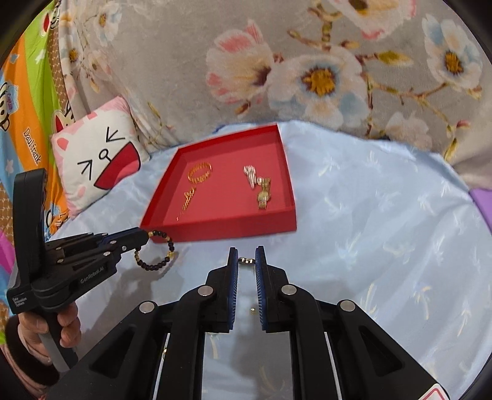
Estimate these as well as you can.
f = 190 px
I need to know: is the pale blue cloth at 384,233 over 490 mm from the camera? no
I need the actual distance from point 389,327 to the pale blue cloth at 384,233, not the on-screen one. (Unit: mm) 132
How far from the camera would you say point 101,251 is (mm)? 127
If you measured from the camera, would point 389,327 or point 385,118 be closer? point 389,327
what is distance between point 149,281 and point 315,52
(Unit: mm) 486
Point 205,318 and point 149,281: which is further from the camera? point 149,281
